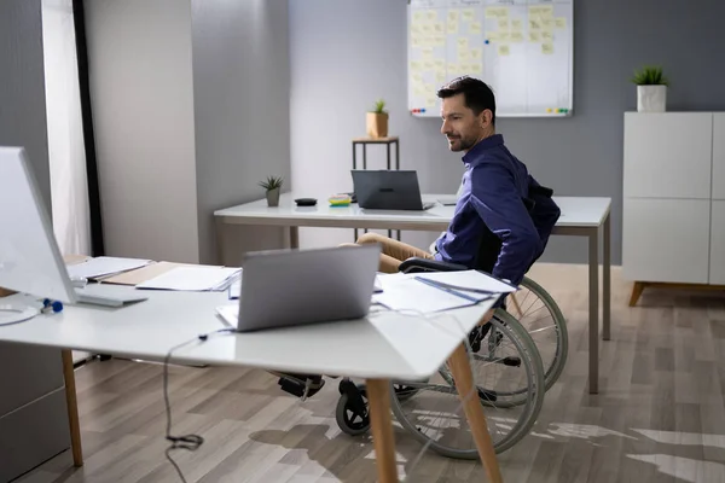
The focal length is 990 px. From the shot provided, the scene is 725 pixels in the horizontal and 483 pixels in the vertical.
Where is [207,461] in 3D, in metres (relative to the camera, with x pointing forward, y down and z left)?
(3.40, 0.76, 0.54)

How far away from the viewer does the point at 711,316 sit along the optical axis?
538cm

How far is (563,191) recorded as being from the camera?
258 inches

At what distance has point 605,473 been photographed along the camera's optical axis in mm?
3260

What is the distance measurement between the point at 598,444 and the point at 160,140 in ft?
8.09

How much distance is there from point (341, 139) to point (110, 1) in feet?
8.35

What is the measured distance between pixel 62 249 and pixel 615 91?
12.0 ft

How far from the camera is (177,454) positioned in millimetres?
3459

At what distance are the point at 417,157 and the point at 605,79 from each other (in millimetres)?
1359

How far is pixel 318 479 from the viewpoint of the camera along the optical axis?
10.7 feet

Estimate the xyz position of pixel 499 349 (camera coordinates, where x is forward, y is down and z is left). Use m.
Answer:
(3.86, 0.42, -0.54)

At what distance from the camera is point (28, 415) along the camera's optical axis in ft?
11.1

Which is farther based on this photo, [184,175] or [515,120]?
[515,120]

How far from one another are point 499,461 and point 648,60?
146 inches

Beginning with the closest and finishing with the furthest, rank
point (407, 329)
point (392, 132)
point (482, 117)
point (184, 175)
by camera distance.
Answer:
point (407, 329), point (482, 117), point (184, 175), point (392, 132)

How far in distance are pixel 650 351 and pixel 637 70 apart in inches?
90.0

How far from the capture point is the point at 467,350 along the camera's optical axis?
301 cm

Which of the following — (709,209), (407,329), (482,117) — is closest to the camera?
(407,329)

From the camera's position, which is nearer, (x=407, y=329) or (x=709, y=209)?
(x=407, y=329)

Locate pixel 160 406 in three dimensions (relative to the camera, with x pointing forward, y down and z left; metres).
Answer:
(4.00, 0.67, 0.82)

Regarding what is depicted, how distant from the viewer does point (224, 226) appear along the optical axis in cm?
483

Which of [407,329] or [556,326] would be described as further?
[556,326]

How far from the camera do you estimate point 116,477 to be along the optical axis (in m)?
3.29
